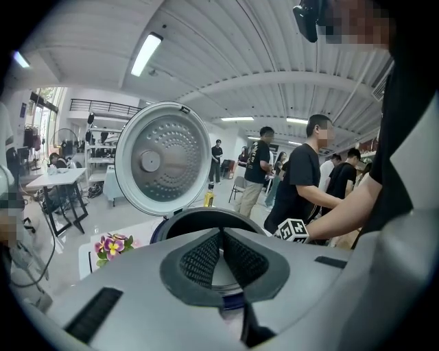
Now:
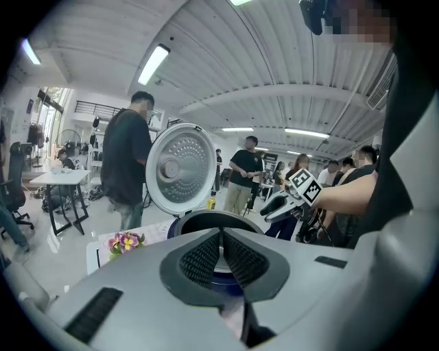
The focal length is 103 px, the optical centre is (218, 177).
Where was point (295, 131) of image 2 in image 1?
[297, 120]
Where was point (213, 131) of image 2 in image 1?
[212, 122]
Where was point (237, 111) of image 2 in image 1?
[237, 100]
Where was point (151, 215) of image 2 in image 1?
hidden
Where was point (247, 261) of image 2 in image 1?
on the gripper
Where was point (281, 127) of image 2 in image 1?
[282, 117]
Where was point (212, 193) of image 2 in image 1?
[210, 186]
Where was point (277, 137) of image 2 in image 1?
[278, 127]
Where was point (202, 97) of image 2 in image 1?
[199, 85]
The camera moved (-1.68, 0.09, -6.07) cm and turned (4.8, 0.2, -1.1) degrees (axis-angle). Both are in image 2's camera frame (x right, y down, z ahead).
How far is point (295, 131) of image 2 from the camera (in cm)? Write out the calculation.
Same point in image 1: (297, 120)
Lens distortion: too large to triangulate
Depth by eye ≈ 234.8 cm
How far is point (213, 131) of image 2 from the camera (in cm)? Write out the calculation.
Same point in image 1: (212, 122)
Lens distortion: small
Without the rotation = (212, 122) rotated by (-4.8, -0.2, 1.1) degrees = (213, 133)
Shift in y = 133 - 131 = 2 px, too small to triangulate
Depth by eye ≈ 440.6 cm
